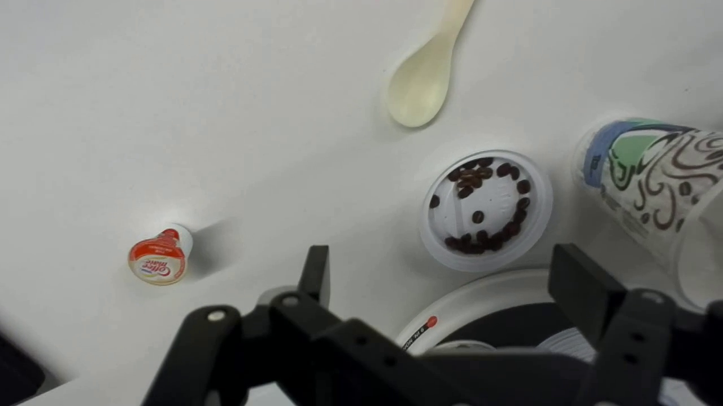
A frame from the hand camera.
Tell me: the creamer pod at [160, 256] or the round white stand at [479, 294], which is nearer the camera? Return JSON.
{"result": "creamer pod"}
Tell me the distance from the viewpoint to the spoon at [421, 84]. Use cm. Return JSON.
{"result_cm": 24.6}
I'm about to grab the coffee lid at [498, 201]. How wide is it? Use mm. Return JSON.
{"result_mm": 95}
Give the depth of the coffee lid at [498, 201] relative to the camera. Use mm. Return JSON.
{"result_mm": 292}
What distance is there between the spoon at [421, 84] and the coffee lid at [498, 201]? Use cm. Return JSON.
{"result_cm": 10.3}
